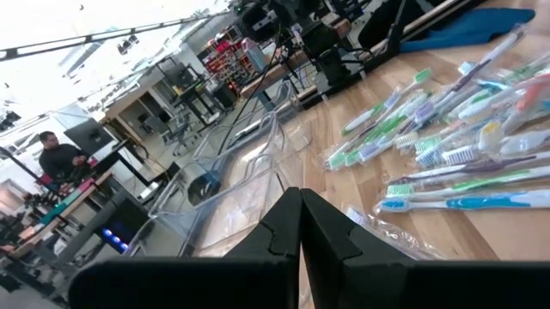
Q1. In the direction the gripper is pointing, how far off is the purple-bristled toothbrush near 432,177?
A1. It's 17.8 cm.

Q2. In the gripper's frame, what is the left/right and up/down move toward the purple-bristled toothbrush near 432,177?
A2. Go 15.8 cm to the right and 6.8 cm down.

